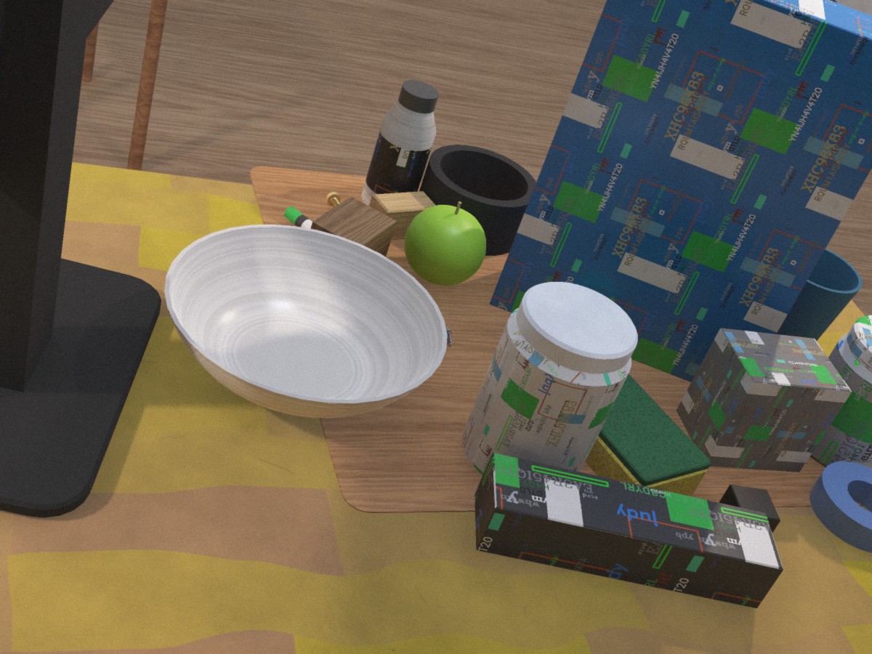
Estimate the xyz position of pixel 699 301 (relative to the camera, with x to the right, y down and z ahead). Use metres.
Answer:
(0.192, -0.019, 0.845)

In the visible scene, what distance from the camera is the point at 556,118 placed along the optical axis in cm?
315.7

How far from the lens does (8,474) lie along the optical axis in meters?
0.613

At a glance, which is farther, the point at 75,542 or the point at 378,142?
the point at 378,142

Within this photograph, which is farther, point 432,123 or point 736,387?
point 432,123

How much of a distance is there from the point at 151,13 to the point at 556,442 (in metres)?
1.703

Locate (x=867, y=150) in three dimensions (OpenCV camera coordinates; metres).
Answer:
(0.283, -0.116, 0.758)

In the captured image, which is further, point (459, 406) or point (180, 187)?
point (180, 187)

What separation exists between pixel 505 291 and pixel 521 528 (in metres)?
0.257

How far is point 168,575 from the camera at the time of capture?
603 mm

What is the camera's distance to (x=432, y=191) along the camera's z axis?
93.4 centimetres

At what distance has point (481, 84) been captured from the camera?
125.84 inches

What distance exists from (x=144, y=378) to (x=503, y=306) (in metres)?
0.293

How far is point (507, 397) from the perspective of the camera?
2.267 feet

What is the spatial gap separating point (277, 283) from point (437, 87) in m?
2.377

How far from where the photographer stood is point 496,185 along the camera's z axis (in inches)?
39.17

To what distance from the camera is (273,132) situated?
2.647 m
